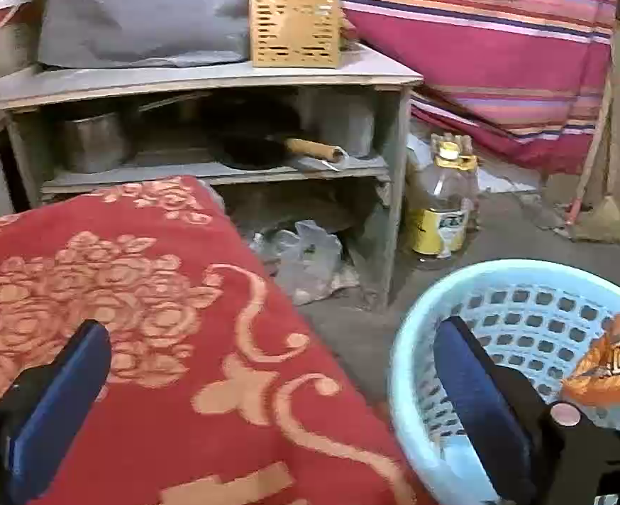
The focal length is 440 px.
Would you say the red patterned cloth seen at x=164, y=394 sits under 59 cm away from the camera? Yes
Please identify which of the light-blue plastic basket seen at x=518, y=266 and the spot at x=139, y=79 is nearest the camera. Should be the light-blue plastic basket seen at x=518, y=266.
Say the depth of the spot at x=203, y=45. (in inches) Looks like 27.7 in.
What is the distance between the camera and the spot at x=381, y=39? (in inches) Roughly 39.4 in.
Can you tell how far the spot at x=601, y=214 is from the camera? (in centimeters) Estimated at 127.7 cm.
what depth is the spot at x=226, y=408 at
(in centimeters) 24.2 cm or so.
